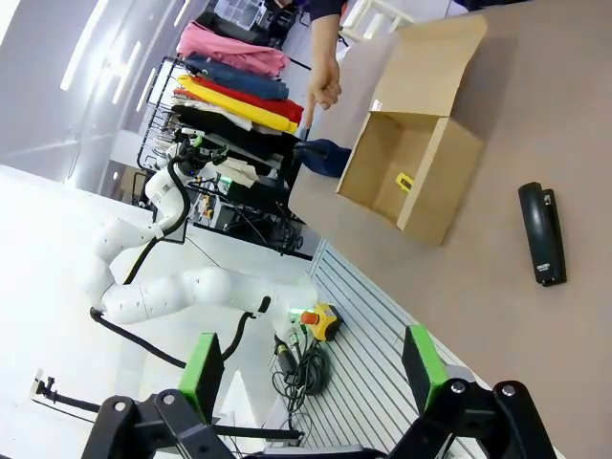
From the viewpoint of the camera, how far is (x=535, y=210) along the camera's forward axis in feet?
1.092

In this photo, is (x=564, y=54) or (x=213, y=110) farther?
(x=213, y=110)

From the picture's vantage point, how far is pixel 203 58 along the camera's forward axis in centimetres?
187.6

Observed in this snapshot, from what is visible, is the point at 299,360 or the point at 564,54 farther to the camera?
the point at 299,360

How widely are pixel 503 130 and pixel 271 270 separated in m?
1.057

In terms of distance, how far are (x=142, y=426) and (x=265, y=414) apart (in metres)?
1.274

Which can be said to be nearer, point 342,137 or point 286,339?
point 342,137

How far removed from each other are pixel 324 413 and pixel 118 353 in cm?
116.6

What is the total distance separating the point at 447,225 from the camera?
1.672ft

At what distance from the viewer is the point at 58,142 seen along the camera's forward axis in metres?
2.905

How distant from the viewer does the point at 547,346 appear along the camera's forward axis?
0.316 metres

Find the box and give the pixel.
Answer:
[413, 154]

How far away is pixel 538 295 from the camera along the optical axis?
1.136ft

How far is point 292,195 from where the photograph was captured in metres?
1.141

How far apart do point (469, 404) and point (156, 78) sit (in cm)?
731.4

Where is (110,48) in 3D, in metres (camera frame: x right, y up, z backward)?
(-2.380, 2.286, -3.285)

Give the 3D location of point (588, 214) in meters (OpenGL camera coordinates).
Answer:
(0.326, 0.025, -0.305)

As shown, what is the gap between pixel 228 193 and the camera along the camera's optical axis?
2.782m
